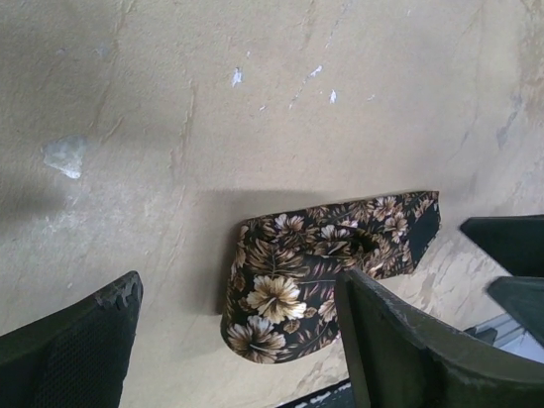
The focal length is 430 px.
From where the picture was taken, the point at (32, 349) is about 80 mm away.
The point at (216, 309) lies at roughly 244 mm from the camera.
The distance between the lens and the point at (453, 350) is 81 mm.
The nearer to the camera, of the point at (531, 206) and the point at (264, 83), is the point at (264, 83).
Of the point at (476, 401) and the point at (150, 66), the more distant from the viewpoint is the point at (150, 66).
